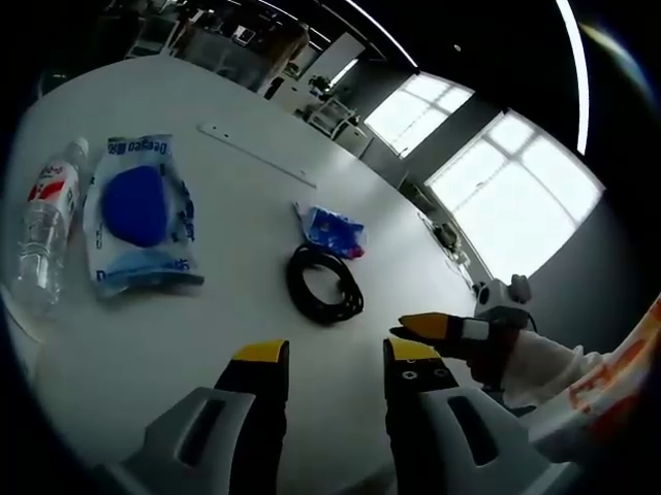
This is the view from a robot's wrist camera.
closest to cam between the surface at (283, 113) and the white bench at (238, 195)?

the white bench at (238, 195)

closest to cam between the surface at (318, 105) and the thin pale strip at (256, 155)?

the thin pale strip at (256, 155)

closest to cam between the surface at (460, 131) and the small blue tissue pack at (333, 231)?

the small blue tissue pack at (333, 231)

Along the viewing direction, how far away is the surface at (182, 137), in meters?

approximately 0.260 meters

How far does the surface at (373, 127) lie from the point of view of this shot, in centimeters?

approximately 383.3 centimeters

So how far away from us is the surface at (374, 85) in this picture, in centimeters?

approximately 414.1 centimeters

